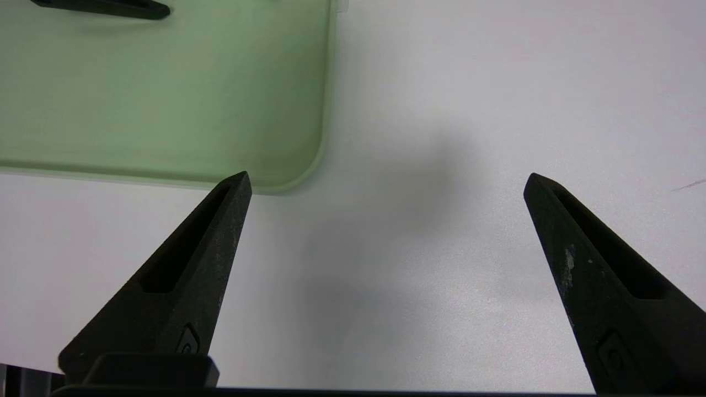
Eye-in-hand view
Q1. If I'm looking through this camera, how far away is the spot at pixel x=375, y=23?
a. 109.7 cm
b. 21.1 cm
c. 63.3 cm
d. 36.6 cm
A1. b.

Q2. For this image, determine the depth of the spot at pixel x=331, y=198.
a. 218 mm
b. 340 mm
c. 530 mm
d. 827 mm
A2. a.

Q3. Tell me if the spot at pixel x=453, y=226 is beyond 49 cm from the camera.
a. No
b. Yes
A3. a.

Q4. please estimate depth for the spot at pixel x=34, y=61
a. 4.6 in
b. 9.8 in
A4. b.

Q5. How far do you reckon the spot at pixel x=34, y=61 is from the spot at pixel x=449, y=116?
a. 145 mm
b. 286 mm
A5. b.

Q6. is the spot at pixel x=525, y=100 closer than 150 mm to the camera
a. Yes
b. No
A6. b.

